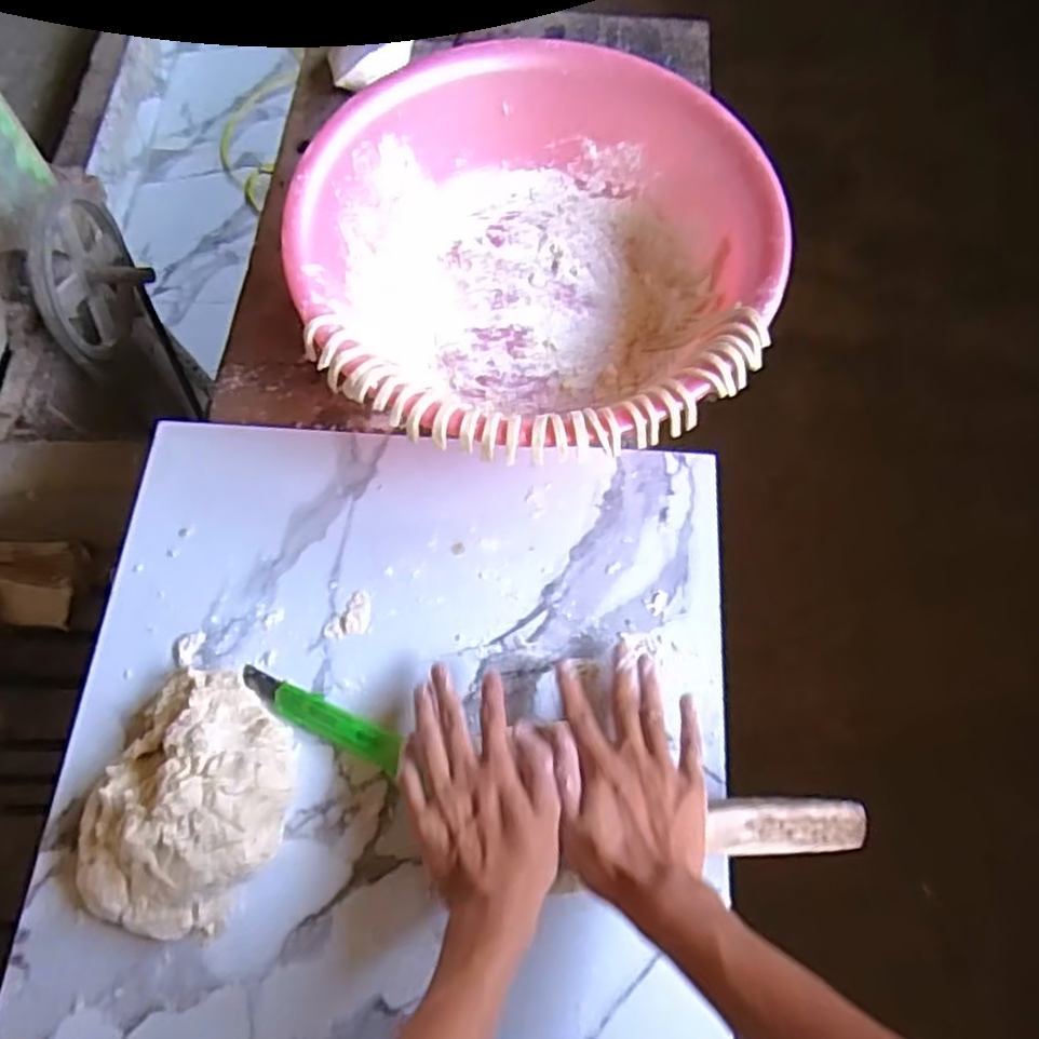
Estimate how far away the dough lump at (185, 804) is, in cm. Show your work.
Edges: (240, 675), (90, 912)
True span ~ 19.7 cm
Span in the image = sqrt((240 - 90)**2 + (912 - 675)**2) = 280 px
Focal length ~ 770 px
Distance from the camera = focal length * true span / span in the image = 770 * 19.7 / 280 = 54.2 cm
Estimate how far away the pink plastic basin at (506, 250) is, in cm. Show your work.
Edges: (281, 247), (791, 247)
True span ~ 46.0 cm
Span in the image = 791 - 281 = 510 px
Distance from the camera = focal length * true span / span in the image = 770 * 46.0 / 510 = 69.5 cm
